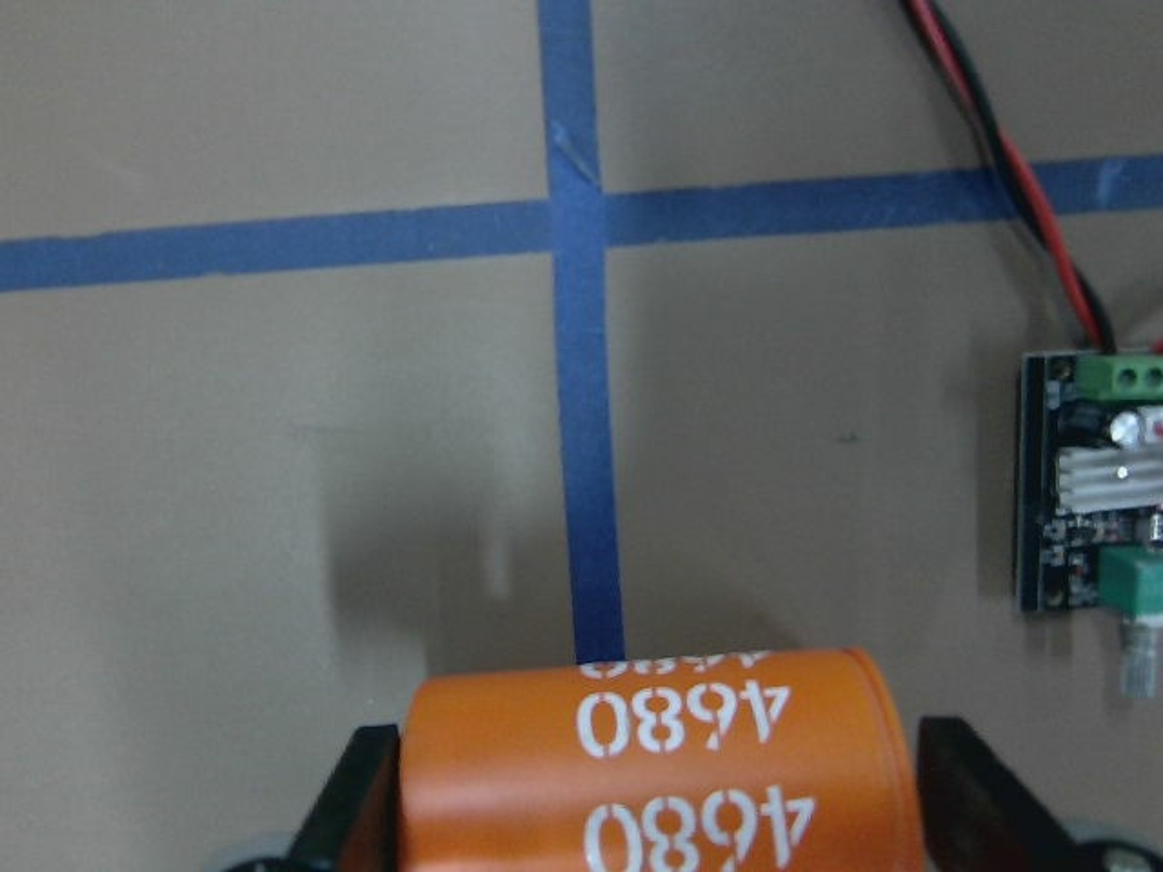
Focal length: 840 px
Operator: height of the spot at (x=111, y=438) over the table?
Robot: Its height is 0.0 cm.
